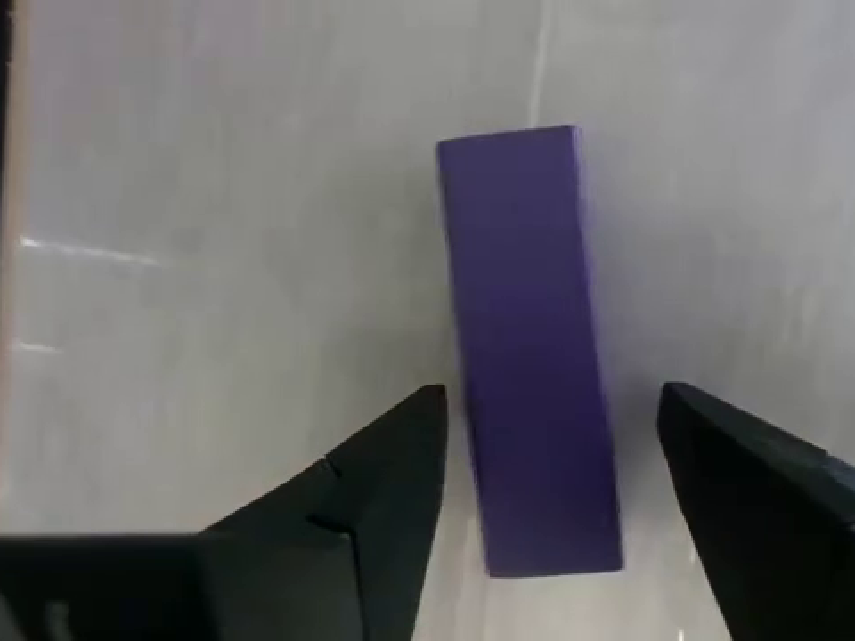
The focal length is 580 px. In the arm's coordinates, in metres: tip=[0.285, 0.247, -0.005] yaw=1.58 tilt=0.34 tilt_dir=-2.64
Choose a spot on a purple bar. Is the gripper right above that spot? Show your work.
Purple bar: pixel (528, 339)
Where the gripper would land: (570, 411)
Offset right in the picture ≈ -0.006 m
Offset up in the picture ≈ 0.015 m
Picture right, in the arm's axes = (cos(yaw), sin(yaw)) = (cos(1.58), sin(1.58)) = (-0.009, 1.000)
Picture up, in the arm's axes = (-sin(yaw), cos(yaw)) = (-1.000, -0.009)
Move = offset right × picture right + offset up × picture up = -0.006 × (-0.009, 1.000) + 0.015 × (-1.000, -0.009) = (-0.015, -0.006) m
Target = tip + move = (0.285, 0.247) + (-0.015, -0.006) = (0.270, 0.241) m
Distance to move = √((-0.015)² + (-0.006)²) = 0.016 m
Lined up (within 0.02 m)? 0.016 < 0.02, so yes
